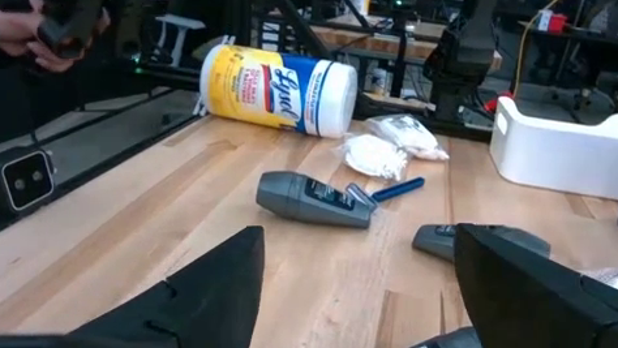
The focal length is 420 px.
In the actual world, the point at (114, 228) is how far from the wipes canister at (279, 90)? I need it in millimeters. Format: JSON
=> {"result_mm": 289}
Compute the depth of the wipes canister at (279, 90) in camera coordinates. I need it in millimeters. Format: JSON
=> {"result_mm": 580}
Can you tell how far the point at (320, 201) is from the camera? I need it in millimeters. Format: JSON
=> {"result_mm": 393}
